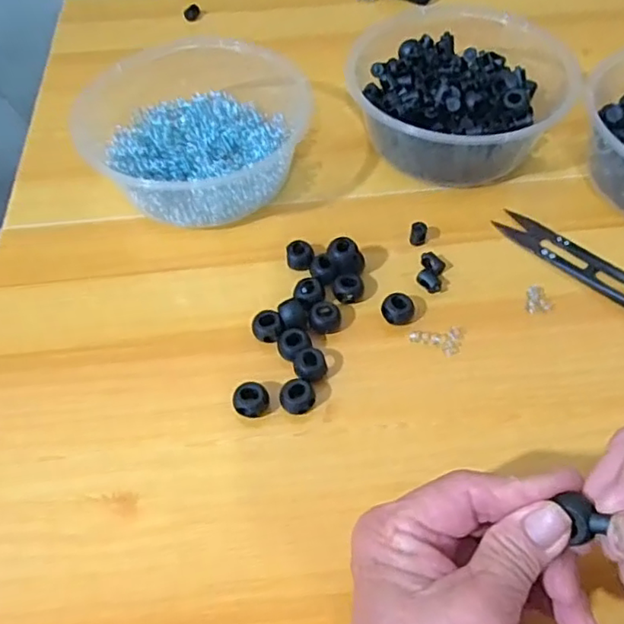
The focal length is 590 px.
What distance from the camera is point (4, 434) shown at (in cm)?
29.5

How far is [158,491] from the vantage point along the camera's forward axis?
277mm

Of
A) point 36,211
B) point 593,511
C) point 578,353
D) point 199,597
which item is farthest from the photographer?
point 36,211

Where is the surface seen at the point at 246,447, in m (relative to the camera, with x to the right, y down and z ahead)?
(-0.032, 0.066, 0.291)

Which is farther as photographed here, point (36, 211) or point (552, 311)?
point (36, 211)

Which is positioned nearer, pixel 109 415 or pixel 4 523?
pixel 4 523

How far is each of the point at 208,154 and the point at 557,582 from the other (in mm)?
307

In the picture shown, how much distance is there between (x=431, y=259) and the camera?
1.129 ft

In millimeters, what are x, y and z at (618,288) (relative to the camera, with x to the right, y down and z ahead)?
(173, -13, 335)

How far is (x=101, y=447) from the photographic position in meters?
0.292

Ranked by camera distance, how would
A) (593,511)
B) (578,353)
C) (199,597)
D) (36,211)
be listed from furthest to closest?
(36,211)
(578,353)
(199,597)
(593,511)

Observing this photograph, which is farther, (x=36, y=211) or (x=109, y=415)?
(x=36, y=211)

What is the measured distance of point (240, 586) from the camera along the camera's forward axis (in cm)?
25.1

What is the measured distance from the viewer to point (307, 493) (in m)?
0.274

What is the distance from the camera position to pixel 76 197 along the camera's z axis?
402 mm

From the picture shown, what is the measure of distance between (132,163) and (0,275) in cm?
10.3

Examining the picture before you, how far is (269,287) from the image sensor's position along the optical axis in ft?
1.120

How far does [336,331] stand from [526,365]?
10.1 cm

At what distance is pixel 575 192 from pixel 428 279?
125mm

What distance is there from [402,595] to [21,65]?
2.004ft

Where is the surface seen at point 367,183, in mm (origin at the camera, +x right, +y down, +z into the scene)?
(37, -85, 392)

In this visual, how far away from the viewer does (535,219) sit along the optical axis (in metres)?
0.365
